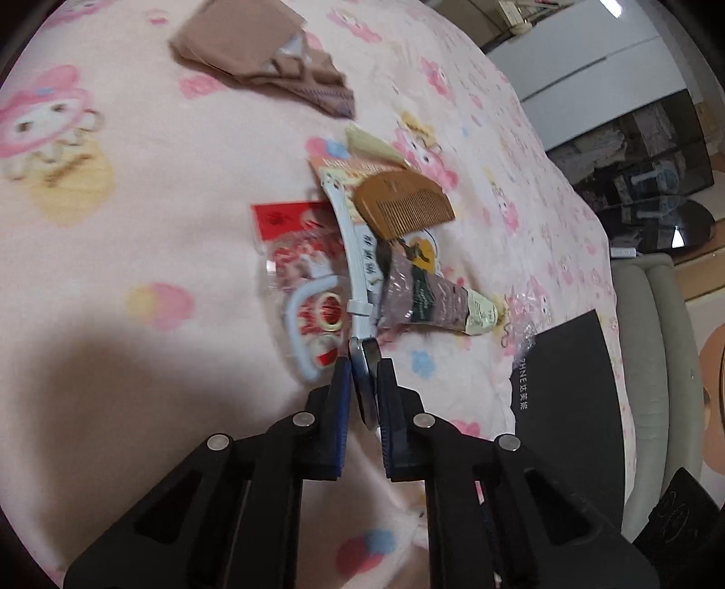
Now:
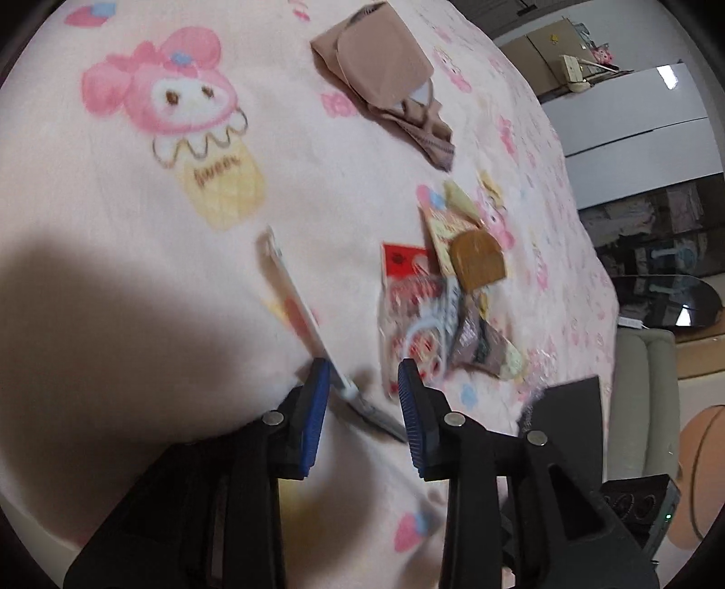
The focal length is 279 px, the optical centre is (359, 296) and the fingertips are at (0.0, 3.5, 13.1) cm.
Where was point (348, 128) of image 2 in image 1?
[209, 103]
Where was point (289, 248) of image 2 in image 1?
[141, 230]
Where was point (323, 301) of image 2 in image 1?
[182, 280]
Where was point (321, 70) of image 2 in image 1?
[179, 60]
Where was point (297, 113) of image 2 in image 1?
[148, 106]
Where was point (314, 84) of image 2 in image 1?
[170, 74]
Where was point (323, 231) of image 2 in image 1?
[177, 208]
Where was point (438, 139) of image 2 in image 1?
[325, 87]
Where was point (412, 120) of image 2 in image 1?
[289, 76]
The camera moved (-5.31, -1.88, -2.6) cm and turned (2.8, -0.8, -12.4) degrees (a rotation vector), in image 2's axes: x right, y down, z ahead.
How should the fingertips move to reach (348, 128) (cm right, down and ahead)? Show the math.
Same point in image 1: (209, 103)
Lens distortion: too large to triangulate
Depth by eye ≈ 14.9 cm
Right of the camera ≈ -0.7 cm
Down from the camera ≈ -10.3 cm
From the fingertips = (right, down, depth) − fingertips = (-0.7, -10.3, 14.9) − (0.0, 3.5, 13.1) = (-0.7, -13.8, 1.8) cm
Between the fingers? no
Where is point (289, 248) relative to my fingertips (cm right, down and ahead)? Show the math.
Same point in image 1: (141, 230)
Lens distortion: too large to triangulate
Depth by eye ≈ 11.1 cm
Right of the camera = (x − centre x) × depth ÷ focal length = (289 − 359) × 11.1 ÷ 279 = -2.8 cm
Down from the camera = (y − centre y) × depth ÷ focal length = (248 − 296) × 11.1 ÷ 279 = -1.9 cm
From the fingertips = (right, down, depth) − fingertips = (-2.8, -1.9, 11.1) − (0.0, 3.5, 13.1) = (-2.8, -5.4, -2.0) cm
Between the fingers? no
